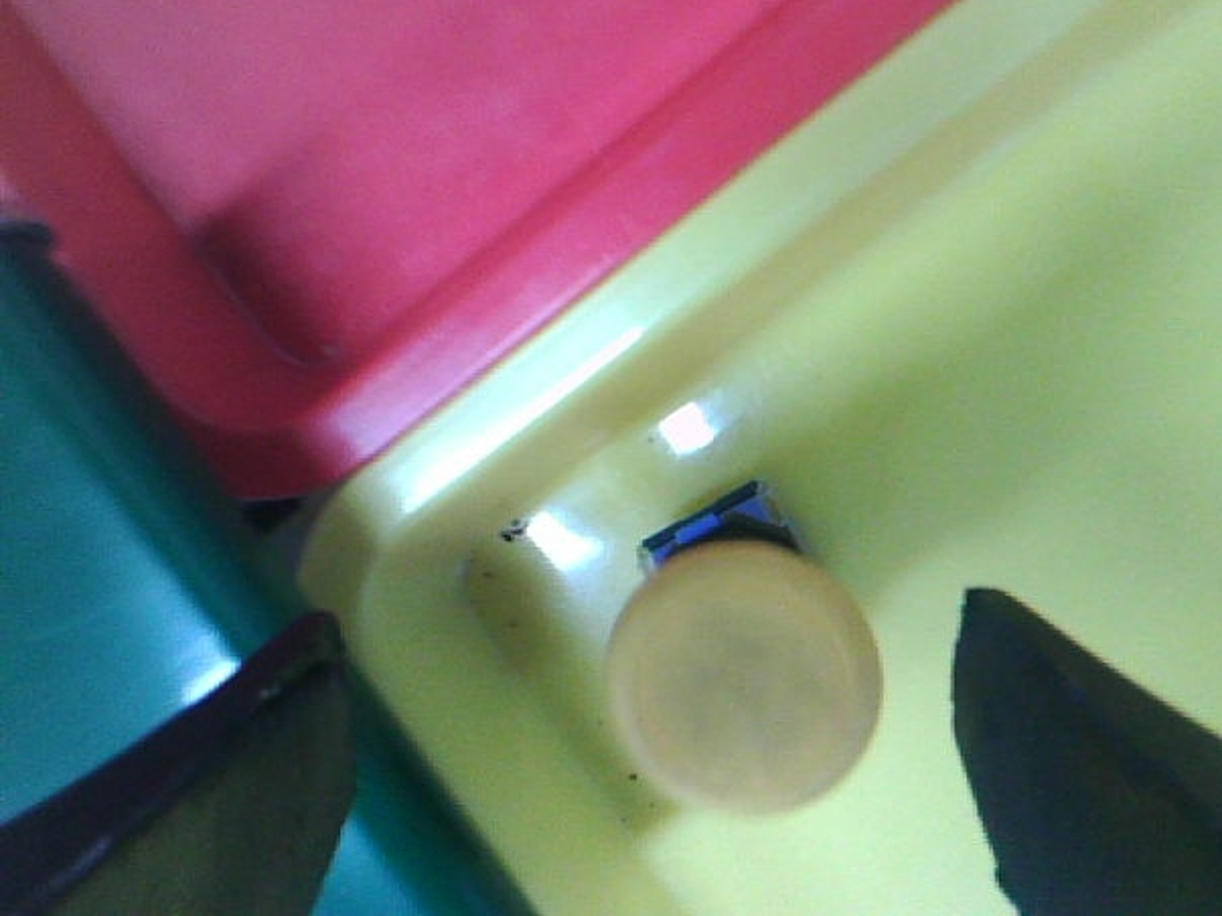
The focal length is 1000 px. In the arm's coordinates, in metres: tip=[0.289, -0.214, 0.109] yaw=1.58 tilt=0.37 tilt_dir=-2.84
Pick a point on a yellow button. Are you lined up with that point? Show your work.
Yellow button: pixel (744, 677)
Going straight down, the gripper lands at: (684, 637)
Offset right in the picture ≈ 0.008 m
Offset up in the picture ≈ -0.005 m
Picture right, in the arm's axes = (cos(yaw), sin(yaw)) = (cos(1.58), sin(1.58)) = (-0.009, 1.000)
Picture up, in the arm's axes = (-sin(yaw), cos(yaw)) = (-1.000, -0.009)
Move = offset right × picture right + offset up × picture up = 0.008 × (-0.009, 1.000) + (-0.005) × (-1.000, -0.009) = (0.005, 0.008) m
Goal = tip + move = (0.289, -0.214) + (0.005, 0.008) = (0.294, -0.206) m
Length of the move = √(0.005² + 0.008²) = 0.009 m
Lined up (within 0.02 m)? 0.009 < 0.02, so yes
